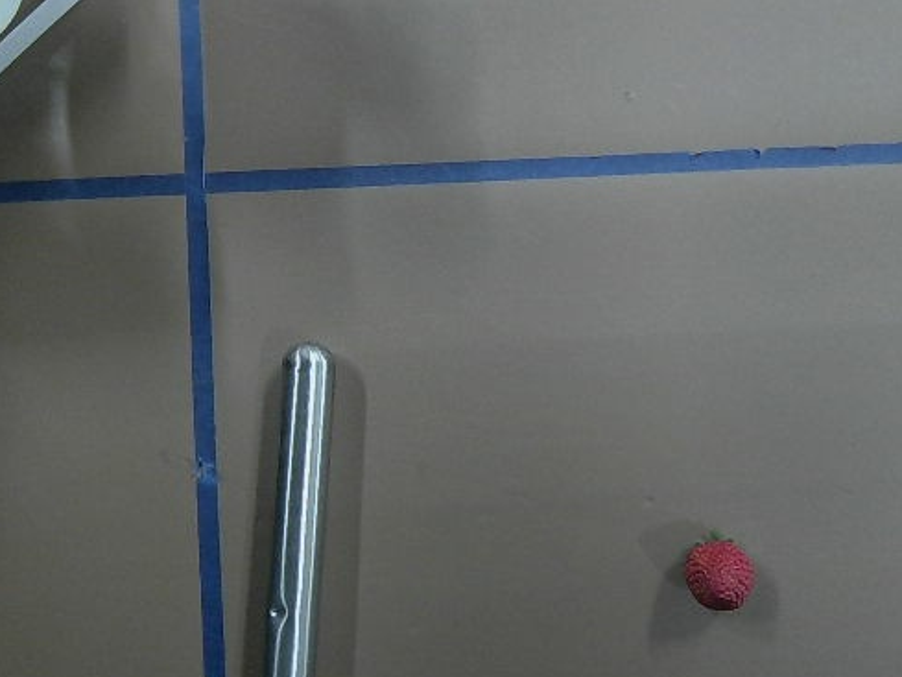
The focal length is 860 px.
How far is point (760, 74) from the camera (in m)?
0.405
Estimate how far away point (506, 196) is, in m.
0.403
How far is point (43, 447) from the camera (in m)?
0.397
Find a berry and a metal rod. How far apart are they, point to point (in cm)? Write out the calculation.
Berry: at (718, 570), depth ≈ 37.4 cm
Metal rod: at (292, 617), depth ≈ 37.7 cm
Gap in the image plane ≈ 18.8 cm
Depth gap = 37.7 - 37.4 = 0.3 cm
Straight-line distance = √(gap in the image plane² + depth gap²) = √(18.8² + 0.3²) = 18.8 cm
